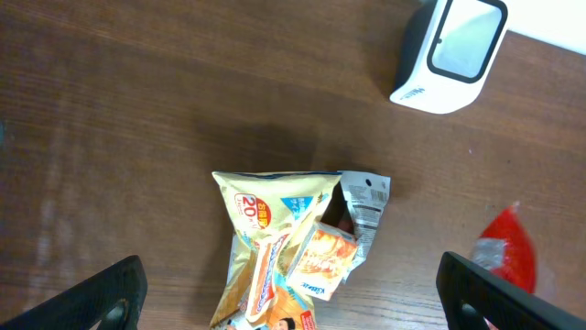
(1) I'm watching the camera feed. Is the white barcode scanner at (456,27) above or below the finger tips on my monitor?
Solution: Above.
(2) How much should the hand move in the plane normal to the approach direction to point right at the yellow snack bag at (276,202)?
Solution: Left 16 mm, down 85 mm.
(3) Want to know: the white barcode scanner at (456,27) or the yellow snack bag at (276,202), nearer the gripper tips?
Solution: The yellow snack bag.
